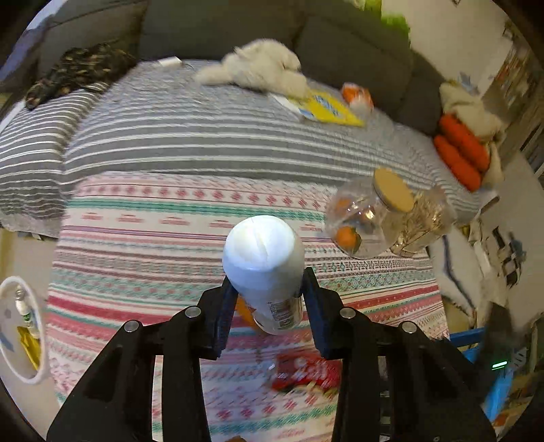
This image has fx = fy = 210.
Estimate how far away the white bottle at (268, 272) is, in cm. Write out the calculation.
True size ≈ 3.6 cm
Edge pixels: (238, 292), (304, 251)
Apparent size = √((304 − 238)² + (292 − 251)²) = 78 px
Distance = focal length × true size ÷ apparent size = 210 × 3.6 ÷ 78 = 9.7 cm
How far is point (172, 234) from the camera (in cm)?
27.1
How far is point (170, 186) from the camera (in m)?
0.30
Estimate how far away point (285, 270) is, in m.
0.09
